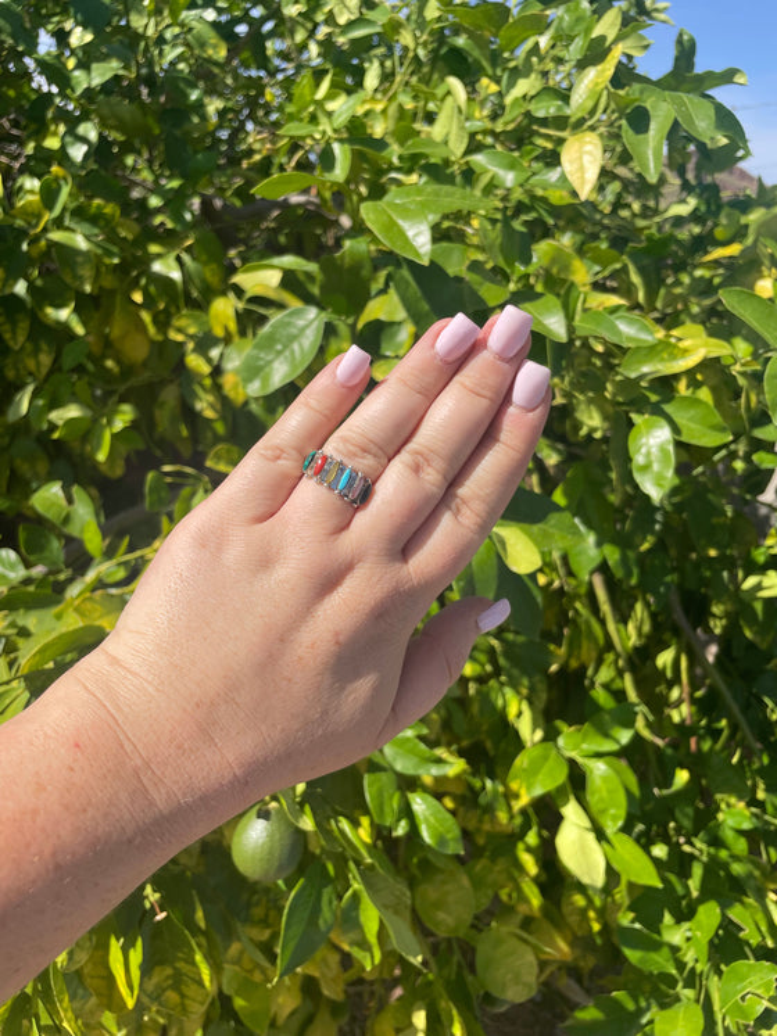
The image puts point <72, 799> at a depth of 63.0 cm.
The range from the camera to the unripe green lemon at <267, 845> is 85.5 cm.
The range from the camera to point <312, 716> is 69.5 cm.
